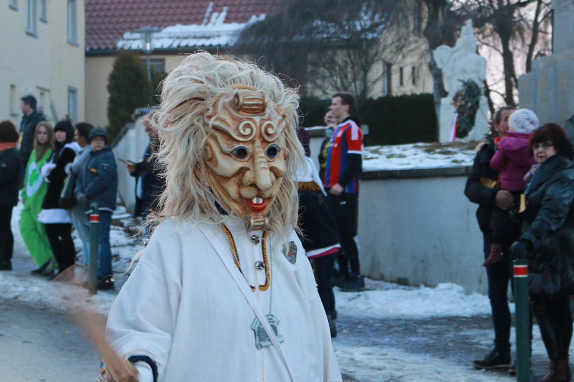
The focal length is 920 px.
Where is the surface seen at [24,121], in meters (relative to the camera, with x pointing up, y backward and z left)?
(1.10, -14.68, 4.18)

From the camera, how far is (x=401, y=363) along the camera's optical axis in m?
6.94

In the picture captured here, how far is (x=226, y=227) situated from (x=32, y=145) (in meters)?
11.4

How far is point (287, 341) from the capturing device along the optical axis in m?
2.75

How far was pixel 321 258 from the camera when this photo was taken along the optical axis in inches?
295

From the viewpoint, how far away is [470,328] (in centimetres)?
836

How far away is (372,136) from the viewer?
1160 inches

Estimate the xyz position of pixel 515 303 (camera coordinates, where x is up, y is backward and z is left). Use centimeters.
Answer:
(-72, -590, -146)

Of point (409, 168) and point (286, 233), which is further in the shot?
point (409, 168)

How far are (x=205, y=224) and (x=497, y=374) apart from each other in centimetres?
424

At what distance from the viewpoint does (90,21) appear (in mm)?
36791

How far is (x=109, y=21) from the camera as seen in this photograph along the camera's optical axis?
36671 mm

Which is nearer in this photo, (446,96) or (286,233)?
(286,233)

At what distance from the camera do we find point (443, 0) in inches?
1066

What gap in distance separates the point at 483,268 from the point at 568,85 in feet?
9.29

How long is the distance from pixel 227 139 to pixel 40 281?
845 centimetres

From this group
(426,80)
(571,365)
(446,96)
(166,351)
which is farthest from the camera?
(426,80)

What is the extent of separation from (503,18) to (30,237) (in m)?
19.3

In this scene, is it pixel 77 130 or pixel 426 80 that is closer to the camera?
pixel 77 130

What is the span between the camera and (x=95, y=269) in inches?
381

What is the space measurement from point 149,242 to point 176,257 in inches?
4.3

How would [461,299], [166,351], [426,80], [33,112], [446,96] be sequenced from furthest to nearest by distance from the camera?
[426,80], [446,96], [33,112], [461,299], [166,351]

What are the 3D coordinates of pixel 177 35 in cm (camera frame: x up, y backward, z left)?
(582, -3457, 411)
